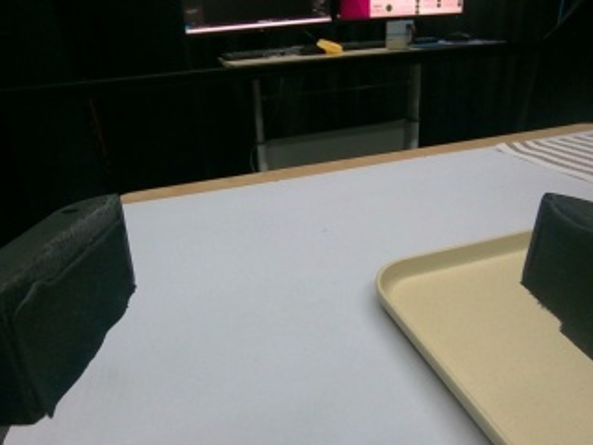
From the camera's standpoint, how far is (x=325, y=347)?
0.731 feet

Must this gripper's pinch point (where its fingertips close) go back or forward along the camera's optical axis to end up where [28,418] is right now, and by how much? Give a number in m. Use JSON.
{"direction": "back", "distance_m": 0.050}

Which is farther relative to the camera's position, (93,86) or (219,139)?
(219,139)

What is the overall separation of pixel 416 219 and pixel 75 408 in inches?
11.32

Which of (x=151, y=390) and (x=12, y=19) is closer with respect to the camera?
(x=151, y=390)

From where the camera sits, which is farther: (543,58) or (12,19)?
(543,58)

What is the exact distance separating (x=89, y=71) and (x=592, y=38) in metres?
1.525

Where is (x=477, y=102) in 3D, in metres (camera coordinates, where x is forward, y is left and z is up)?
(1.993, -0.902, 0.597)

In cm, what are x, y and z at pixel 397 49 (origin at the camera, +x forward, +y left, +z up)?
(135.7, -34.3, 58.9)

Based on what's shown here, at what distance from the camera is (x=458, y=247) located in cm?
28.4

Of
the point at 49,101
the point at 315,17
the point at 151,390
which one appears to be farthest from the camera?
the point at 315,17

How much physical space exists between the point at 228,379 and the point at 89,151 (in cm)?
137.4

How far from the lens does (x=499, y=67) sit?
1.958m

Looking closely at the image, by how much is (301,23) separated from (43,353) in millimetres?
1669

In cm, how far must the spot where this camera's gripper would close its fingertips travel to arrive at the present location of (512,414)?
13.1

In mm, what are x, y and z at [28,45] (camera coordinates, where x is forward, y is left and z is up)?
(1157, 780, 516)

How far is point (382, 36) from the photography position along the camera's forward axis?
5.374ft

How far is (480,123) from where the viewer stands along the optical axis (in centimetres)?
203.8

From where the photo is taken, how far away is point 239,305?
0.263 meters

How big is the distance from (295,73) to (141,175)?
83.9 centimetres

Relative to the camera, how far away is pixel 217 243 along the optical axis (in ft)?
1.122

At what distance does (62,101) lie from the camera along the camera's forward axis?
3.300 ft

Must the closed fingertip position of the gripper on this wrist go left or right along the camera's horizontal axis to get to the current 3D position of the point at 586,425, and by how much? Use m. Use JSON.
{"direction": "right", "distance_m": 0.112}

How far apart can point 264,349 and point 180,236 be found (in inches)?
6.67

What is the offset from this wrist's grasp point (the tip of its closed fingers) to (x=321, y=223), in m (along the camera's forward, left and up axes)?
(0.252, -0.012, 0.006)

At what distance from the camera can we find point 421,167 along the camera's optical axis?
0.490m

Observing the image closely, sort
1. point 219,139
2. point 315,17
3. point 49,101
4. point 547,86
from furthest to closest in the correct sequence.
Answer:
point 219,139
point 315,17
point 547,86
point 49,101
